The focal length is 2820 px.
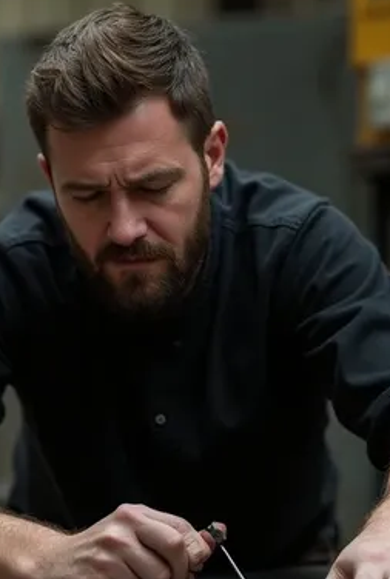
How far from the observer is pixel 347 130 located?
7164mm

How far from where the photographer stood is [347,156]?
713 cm

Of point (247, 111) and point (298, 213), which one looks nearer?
point (298, 213)

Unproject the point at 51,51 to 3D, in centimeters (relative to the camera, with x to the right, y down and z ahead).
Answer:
(-16, -26, 307)

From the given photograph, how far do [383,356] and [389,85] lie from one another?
384 centimetres

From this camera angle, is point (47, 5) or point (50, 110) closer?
point (50, 110)

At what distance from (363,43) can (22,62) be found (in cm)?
138

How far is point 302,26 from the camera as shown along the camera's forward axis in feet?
24.0

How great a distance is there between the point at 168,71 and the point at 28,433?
62 cm

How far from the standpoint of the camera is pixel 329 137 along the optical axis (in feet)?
23.6

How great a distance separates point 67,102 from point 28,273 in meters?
0.33

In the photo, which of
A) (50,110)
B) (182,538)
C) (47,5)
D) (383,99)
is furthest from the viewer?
(47,5)

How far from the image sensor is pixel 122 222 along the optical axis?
117 inches

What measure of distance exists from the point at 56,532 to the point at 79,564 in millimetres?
174

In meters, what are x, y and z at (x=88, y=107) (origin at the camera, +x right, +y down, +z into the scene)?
(-0.11, -0.19, 2.93)

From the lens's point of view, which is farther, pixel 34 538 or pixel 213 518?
pixel 213 518

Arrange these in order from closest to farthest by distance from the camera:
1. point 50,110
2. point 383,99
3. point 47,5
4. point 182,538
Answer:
1. point 182,538
2. point 50,110
3. point 383,99
4. point 47,5

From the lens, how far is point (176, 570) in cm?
255

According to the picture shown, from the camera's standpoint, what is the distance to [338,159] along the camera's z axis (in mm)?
7162

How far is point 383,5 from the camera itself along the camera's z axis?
271 inches

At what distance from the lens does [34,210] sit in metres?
3.33

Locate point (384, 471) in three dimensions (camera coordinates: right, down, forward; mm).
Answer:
(205, 198, 3057)

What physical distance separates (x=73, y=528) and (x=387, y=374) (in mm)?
539
